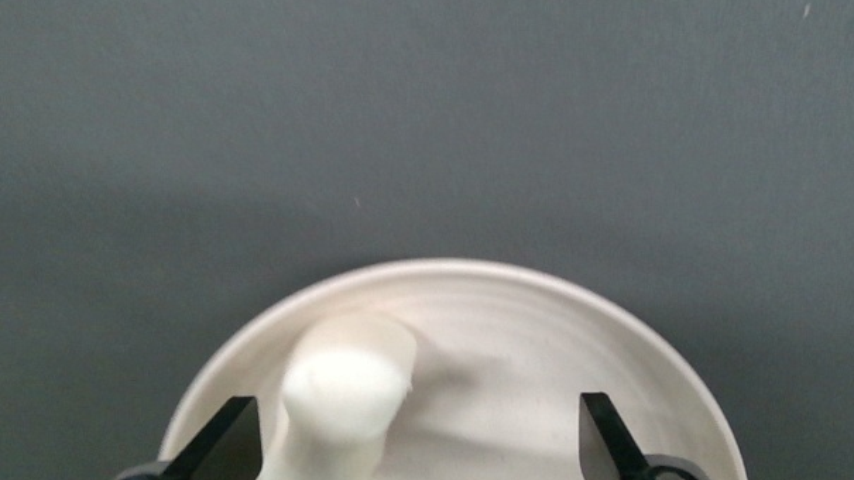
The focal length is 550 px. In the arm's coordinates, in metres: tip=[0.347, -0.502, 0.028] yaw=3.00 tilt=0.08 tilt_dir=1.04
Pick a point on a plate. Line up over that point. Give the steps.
Plate: pixel (565, 360)
Going straight down, the gripper lands at: (429, 384)
Gap right in the picture ≈ 0.047 m
Gap up in the picture ≈ 0.009 m
Picture right, in the arm's axes = (cos(yaw), sin(yaw)) = (cos(3.00), sin(3.00)) = (-0.990, 0.141)
Picture up, in the arm's axes = (-sin(yaw), cos(yaw)) = (-0.141, -0.990)
Move = gap right × picture right + gap up × picture up = 0.047 × (-0.990, 0.141) + 0.009 × (-0.141, -0.990) = (-0.048, -0.002) m
New position = tip + move = (0.347, -0.502) + (-0.048, -0.002) = (0.299, -0.504) m
Length of the move = √((-0.048)² + (-0.002)²) = 0.048 m
Lined up already (within 0.02 m)? 0.048 ≥ 0.02, so no
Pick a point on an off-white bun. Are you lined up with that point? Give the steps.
Off-white bun: pixel (339, 424)
Going straight down, the gripper lands at: (429, 384)
Gap right in the picture ≈ -0.025 m
Gap up in the picture ≈ 0.003 m
Picture right, in the arm's axes = (cos(yaw), sin(yaw)) = (cos(3.00), sin(3.00)) = (-0.990, 0.141)
Picture up, in the arm's axes = (-sin(yaw), cos(yaw)) = (-0.141, -0.990)
Move = gap right × picture right + gap up × picture up = -0.025 × (-0.990, 0.141) + 0.003 × (-0.141, -0.990) = (0.024, -0.006) m
New position = tip + move = (0.347, -0.502) + (0.024, -0.006) = (0.371, -0.508) m
Length of the move = √(0.024² + (-0.006)²) = 0.025 m
Lined up (within 0.02 m)? 0.025 ≥ 0.02, so no
